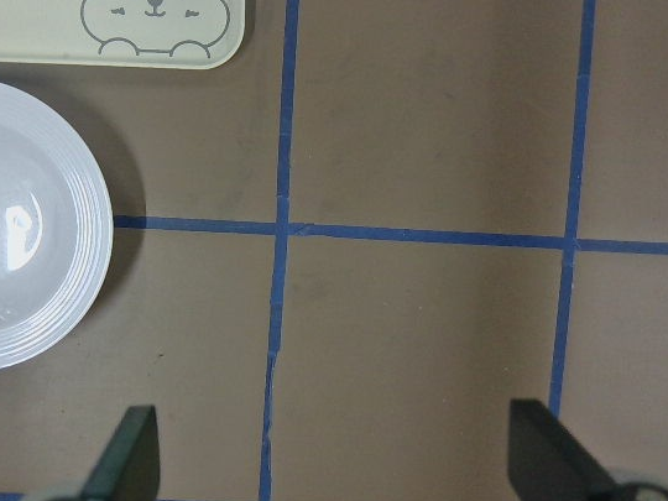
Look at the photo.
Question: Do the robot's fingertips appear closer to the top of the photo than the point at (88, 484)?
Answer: yes

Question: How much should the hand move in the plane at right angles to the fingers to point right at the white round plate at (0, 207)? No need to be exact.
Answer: 243 millimetres left; 31 millimetres up

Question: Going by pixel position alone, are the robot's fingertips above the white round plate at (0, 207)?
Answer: no

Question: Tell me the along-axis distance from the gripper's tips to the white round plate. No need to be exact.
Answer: 303 millimetres

